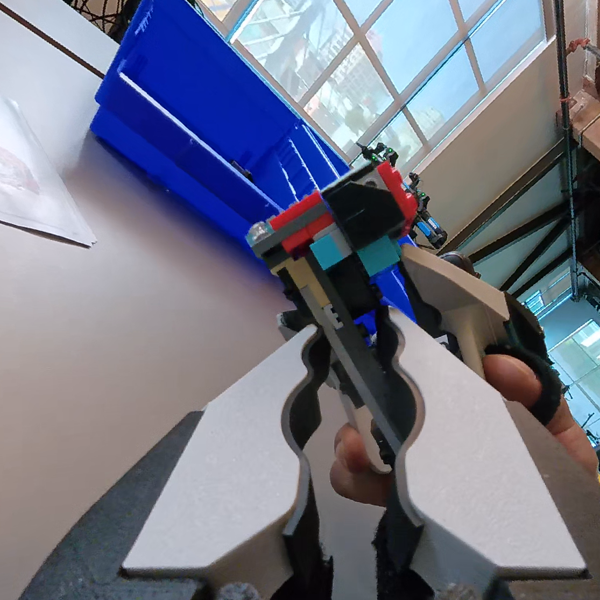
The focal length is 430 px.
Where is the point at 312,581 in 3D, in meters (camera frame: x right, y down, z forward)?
(0.006, 0.123, 0.172)

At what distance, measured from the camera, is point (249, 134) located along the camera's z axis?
64.8 cm

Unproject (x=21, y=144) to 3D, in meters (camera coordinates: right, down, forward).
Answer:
(-0.158, -0.084, 0.291)

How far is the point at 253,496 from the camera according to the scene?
7.1 cm

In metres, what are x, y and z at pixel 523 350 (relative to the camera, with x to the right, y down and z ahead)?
(0.097, 0.023, 0.175)

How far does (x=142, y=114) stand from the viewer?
1.167 feet

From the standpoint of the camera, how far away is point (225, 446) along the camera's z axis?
83mm

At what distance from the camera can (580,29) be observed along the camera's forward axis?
409.6 cm

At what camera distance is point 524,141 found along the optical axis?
16.402 feet

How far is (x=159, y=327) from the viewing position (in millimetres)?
251

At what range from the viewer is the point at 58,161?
1.012 ft

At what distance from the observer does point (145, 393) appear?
0.205 meters
